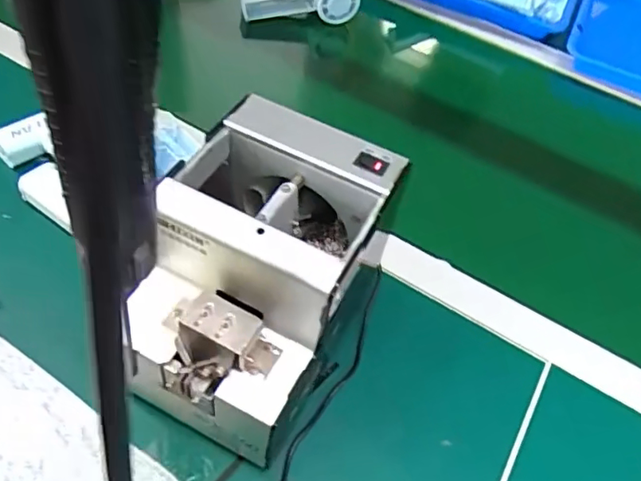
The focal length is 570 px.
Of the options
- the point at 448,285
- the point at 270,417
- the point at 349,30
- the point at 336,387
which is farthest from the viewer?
the point at 349,30

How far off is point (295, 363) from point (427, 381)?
13.9 centimetres

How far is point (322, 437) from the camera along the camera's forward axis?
1.317 feet

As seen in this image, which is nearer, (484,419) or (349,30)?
(484,419)

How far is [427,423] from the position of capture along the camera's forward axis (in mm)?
418

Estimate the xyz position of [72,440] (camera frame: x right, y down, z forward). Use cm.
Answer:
(-16.3, 13.1, 37.6)

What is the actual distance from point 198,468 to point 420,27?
2.195ft

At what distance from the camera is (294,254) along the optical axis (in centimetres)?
31.9

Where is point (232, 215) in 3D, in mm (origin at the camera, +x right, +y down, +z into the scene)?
(-51, -15, 332)

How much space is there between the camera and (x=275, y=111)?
39.6 cm

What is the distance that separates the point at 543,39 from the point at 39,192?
2.201 ft

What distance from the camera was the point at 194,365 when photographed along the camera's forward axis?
341mm

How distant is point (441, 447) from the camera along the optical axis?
41.0 cm

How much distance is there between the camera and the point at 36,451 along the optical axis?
1.209 feet

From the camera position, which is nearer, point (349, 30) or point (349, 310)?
point (349, 310)

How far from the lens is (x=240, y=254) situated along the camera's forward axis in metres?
0.327

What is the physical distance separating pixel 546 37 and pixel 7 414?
769mm

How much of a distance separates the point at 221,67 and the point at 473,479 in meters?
0.658

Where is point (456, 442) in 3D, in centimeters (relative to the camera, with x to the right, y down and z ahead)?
(9.7, 14.4, 41.3)

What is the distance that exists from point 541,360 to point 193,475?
11.15 inches

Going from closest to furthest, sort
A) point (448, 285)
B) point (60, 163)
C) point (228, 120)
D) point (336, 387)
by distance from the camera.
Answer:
point (60, 163) < point (228, 120) < point (336, 387) < point (448, 285)

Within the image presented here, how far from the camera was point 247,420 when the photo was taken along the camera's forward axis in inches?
13.26

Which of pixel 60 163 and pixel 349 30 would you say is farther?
pixel 349 30
